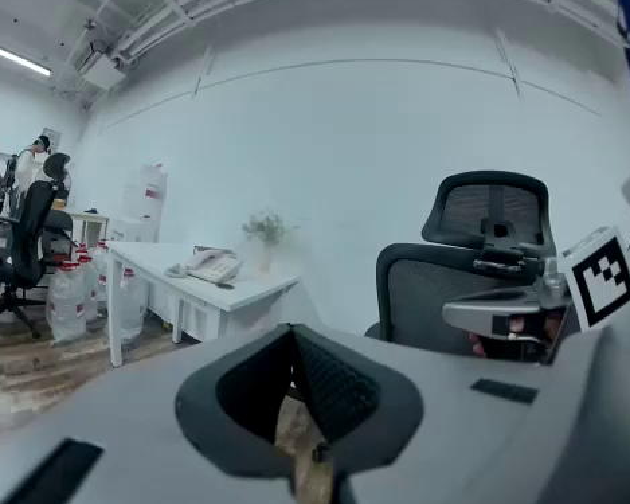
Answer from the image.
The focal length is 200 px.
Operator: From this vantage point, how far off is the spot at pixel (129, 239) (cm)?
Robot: ~123.8 centimeters
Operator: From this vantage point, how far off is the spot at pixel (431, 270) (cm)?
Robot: ~43.5 centimeters
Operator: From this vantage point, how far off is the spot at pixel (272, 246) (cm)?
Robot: ~99.9 centimeters
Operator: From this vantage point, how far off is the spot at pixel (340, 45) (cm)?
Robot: ~97.4 centimeters
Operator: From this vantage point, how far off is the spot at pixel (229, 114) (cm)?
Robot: ~121.8 centimeters
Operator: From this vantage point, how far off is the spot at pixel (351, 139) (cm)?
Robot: ~100.2 centimeters
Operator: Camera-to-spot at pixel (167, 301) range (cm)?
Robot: ~139.7 centimeters
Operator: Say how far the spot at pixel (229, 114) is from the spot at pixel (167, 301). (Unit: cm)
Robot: ~157.8 centimeters
